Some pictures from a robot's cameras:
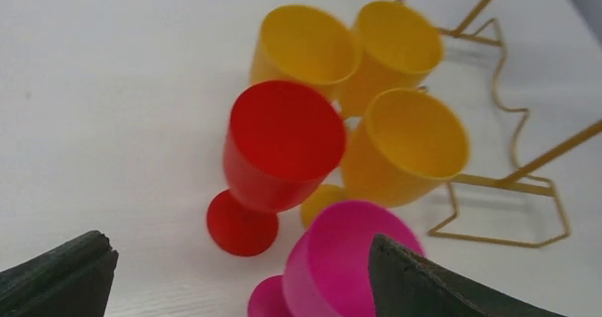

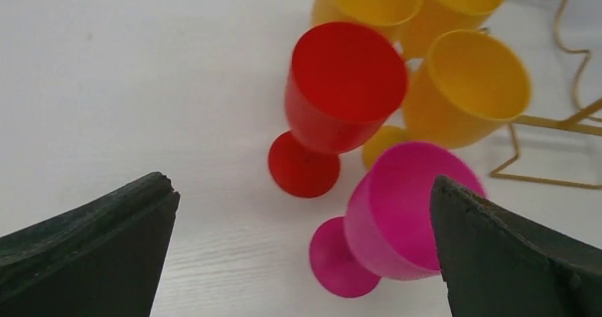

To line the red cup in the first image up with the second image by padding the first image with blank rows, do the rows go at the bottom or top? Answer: Bottom
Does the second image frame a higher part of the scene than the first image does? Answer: No
